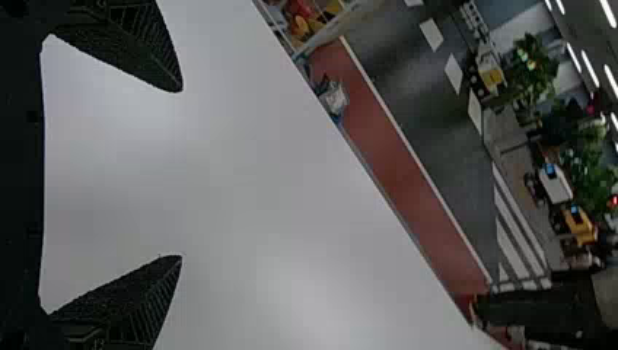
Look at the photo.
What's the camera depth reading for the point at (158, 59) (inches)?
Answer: 6.1 inches
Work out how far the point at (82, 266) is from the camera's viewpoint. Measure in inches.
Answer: 7.7 inches
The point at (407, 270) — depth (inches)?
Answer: 19.3 inches
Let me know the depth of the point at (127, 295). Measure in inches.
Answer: 5.6 inches
